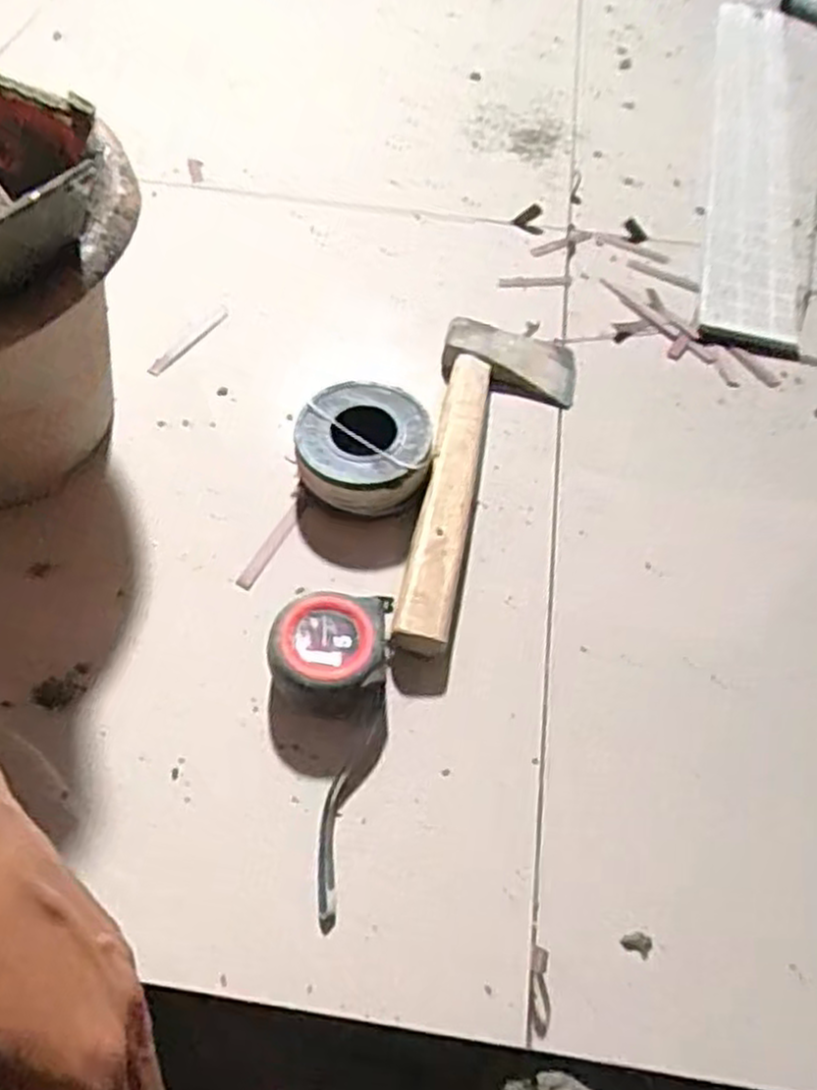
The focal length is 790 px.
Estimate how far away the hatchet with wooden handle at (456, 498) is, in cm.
50.2
